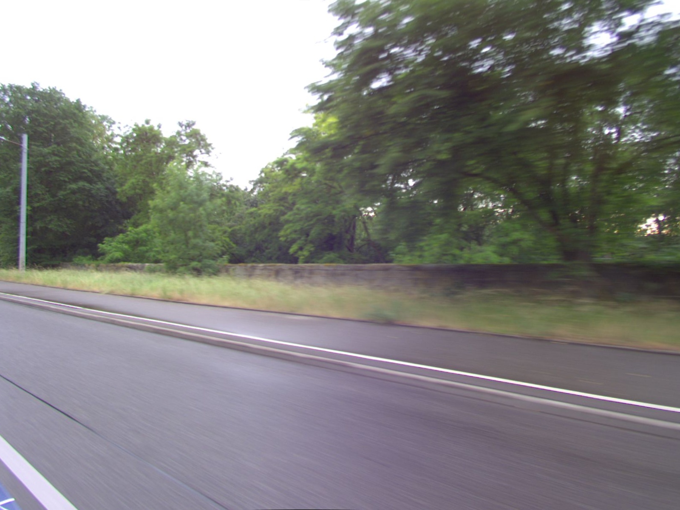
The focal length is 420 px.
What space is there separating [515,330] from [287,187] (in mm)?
23719

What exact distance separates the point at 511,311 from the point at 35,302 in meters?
14.6

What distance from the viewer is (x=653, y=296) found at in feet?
33.8

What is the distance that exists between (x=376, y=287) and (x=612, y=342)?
8.74 meters

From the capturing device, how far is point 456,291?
42.7ft

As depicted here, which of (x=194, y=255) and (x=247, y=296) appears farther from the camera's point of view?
(x=194, y=255)

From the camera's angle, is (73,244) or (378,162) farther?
(73,244)

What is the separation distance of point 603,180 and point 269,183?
2426 cm

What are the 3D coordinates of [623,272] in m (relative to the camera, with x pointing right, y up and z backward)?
(6.72, -0.40, -10.66)

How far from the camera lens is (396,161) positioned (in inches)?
401

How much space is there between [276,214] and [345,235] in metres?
5.36

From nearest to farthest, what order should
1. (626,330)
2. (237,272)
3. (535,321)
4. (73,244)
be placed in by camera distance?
(626,330) < (535,321) < (237,272) < (73,244)

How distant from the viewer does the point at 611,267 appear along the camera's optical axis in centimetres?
1082

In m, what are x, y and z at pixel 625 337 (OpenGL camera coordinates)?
(4.16, -1.18, -6.55)

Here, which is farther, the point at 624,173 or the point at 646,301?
the point at 624,173

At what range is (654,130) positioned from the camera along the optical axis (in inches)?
376

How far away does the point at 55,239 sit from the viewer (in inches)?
1468

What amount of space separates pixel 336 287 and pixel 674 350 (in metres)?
9.67

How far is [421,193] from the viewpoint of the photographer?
41.6ft

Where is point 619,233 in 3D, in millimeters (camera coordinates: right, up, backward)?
(7082, 545, -11369)

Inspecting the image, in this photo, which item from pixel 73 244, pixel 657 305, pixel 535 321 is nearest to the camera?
pixel 535 321

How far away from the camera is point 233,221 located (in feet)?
155

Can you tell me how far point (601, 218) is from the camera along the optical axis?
9660 mm
